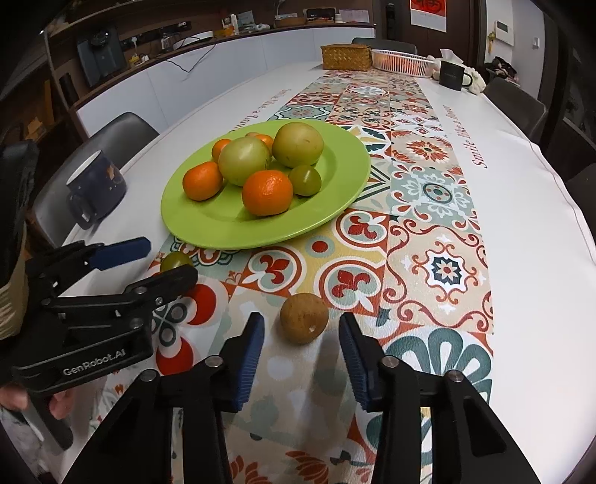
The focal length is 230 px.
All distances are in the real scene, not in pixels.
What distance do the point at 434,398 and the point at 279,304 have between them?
110mm

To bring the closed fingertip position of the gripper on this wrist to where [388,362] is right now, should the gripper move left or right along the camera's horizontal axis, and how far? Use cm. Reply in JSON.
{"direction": "right", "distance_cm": 3.1}

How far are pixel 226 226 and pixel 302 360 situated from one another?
0.388ft

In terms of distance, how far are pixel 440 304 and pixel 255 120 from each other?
1.252ft

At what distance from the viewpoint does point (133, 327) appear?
0.074 metres

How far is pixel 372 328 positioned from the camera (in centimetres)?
13.3

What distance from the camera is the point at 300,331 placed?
118 mm

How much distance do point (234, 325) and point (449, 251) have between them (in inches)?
6.69

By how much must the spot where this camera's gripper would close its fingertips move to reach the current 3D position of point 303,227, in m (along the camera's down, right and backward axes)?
(-0.056, 0.000, -0.028)

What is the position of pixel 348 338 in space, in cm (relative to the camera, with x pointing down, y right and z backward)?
(3.7, 2.1, -9.8)

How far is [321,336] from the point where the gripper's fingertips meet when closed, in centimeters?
1.8

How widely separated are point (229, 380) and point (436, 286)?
0.142m

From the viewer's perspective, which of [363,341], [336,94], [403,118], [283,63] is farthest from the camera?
[283,63]

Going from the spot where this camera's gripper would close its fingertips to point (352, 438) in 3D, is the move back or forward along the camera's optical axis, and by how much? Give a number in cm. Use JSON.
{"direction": "back", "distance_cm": 3.3}

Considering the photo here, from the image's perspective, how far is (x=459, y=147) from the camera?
24.6 centimetres

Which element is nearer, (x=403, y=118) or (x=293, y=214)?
(x=293, y=214)

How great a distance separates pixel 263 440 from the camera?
0.100 metres

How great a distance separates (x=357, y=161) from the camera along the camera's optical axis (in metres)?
0.201

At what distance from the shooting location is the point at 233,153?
0.185 metres

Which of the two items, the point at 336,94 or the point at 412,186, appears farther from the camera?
the point at 336,94

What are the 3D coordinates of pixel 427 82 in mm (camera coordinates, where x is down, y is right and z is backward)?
(-563, 406, -498)

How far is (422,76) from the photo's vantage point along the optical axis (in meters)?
0.538

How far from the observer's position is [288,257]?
170 mm

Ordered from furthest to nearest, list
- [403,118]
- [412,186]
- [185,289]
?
[403,118]
[412,186]
[185,289]

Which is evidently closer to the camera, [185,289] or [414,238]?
[185,289]

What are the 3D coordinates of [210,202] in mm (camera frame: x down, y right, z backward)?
(-54, -90, -211)

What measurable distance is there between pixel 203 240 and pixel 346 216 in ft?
0.382
